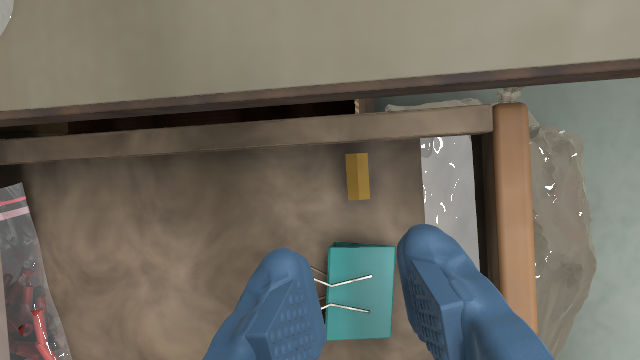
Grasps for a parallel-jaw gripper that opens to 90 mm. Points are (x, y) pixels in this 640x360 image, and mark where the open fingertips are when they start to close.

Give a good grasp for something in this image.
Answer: [[322, 176], [394, 176]]

